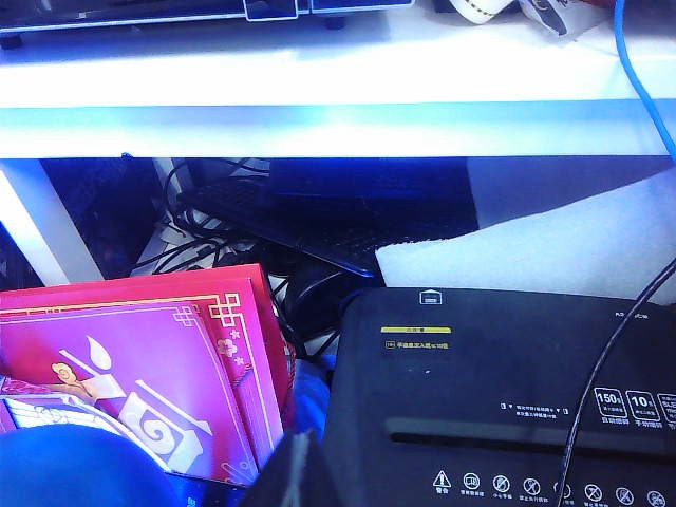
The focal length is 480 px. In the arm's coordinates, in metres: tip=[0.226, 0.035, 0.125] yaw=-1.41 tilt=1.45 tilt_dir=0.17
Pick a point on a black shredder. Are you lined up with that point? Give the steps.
Black shredder: pixel (496, 401)
Where the gripper would land if lowered vertically: below the image
Offset right in the image ≈ 0.116 m
Offset up in the image ≈ 0.192 m
Image right, in the arm's axes = (cos(yaw), sin(yaw)) = (cos(-1.41), sin(-1.41)) = (0.160, -0.987)
Image up, in the arm's axes = (-sin(yaw), cos(yaw)) = (0.987, 0.160)
Move = offset right × image right + offset up × image up = 0.116 × (0.160, -0.987) + 0.192 × (0.987, 0.160) = (0.208, -0.084) m
Target = tip + move = (0.226, 0.035) + (0.208, -0.084) = (0.434, -0.049) m
Length of the move = √(0.208² + (-0.084)²) = 0.224 m
Lined up (within 0.02 m)? 0.224 ≥ 0.02, so no
